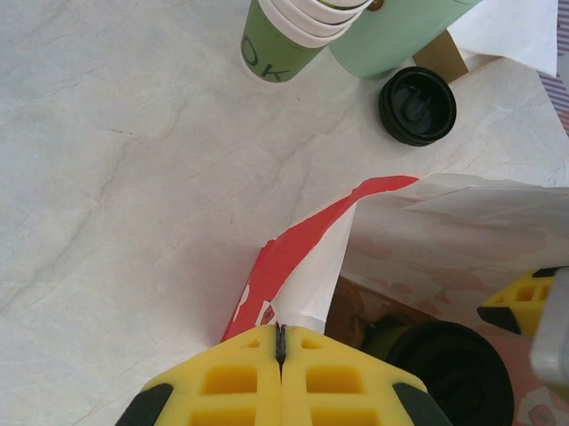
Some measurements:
Please tell me the depth of the point at (68, 204) as seen from the camera.
(1) 143 mm
(2) 288 mm
Answer: 2
In the actual world, the point at (271, 73) is how far from the pale green stick holder located at (400, 41)?
(1) 68 mm
(2) 135 mm
Answer: 2
Could you estimate how far the pale green stick holder located at (400, 41) is from the camera?
(1) 225 mm
(2) 145 mm
(3) 94 mm
(4) 348 mm
Answer: 4
If you measured from the camera, would the point at (380, 166) or the point at (192, 102) be closer?
(1) the point at (192, 102)
(2) the point at (380, 166)
Answer: 1
I want to know how far the point at (306, 354) is from the camera.
(1) 143 mm
(2) 73 mm
Answer: 2
What's the spatial distance between the point at (484, 109) and the point at (306, 354)?
(1) 523 mm
(2) 307 mm
Answer: 1
